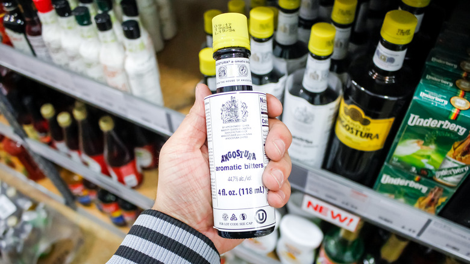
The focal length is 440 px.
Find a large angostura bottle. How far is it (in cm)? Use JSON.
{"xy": [237, 136], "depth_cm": 28.8}
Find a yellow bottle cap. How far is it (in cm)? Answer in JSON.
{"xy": [230, 31], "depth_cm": 28.5}
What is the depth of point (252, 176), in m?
0.29
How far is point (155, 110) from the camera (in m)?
0.41
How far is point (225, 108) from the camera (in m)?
0.29
